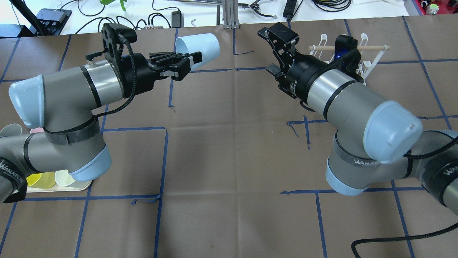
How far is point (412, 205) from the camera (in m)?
0.745
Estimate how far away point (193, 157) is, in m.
0.842
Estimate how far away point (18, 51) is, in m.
1.093
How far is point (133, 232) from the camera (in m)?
0.754
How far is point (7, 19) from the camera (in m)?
1.289
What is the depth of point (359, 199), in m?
0.761
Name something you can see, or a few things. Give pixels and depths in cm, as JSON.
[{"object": "grey claw tool", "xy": [255, 6], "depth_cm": 120.9}, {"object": "black power adapter", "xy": [177, 18], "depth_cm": 120.4}, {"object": "aluminium frame post", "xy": [230, 20], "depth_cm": 103.2}]
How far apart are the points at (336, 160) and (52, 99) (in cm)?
45.8
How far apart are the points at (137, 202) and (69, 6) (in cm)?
114.8
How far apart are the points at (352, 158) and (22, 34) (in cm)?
147.1
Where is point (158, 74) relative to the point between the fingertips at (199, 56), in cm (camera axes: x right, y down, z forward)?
-6.6, 5.8, -8.3
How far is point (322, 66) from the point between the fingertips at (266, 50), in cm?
16.4
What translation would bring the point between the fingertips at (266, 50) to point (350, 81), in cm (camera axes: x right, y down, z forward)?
10.3, 9.9, -16.8
